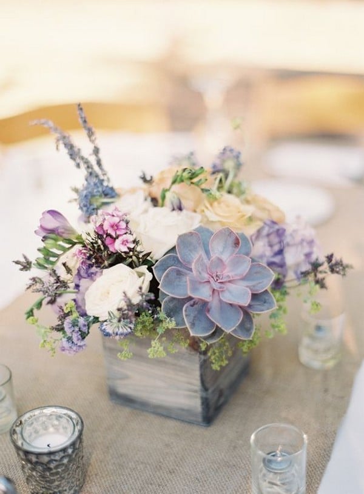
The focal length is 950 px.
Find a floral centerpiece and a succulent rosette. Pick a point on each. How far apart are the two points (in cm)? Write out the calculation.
Floral centerpiece: at (170, 260), depth ~ 91.2 cm
Succulent rosette: at (214, 283), depth ~ 89.9 cm
Gap in the image plane ~ 4.7 cm
Depth gap = 91.2 - 89.9 = 1.3 cm
Distance = sqrt(gap in the image plane**2 + depth gap**2) = sqrt(4.7**2 + 1.3**2) = 4.9 cm
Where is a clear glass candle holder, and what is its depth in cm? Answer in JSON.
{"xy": [323, 328], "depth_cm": 111.5}
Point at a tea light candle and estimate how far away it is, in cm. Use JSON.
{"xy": [49, 440], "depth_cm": 90.4}
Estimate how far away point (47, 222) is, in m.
0.92
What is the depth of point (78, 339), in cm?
89.3
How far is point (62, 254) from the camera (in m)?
0.93
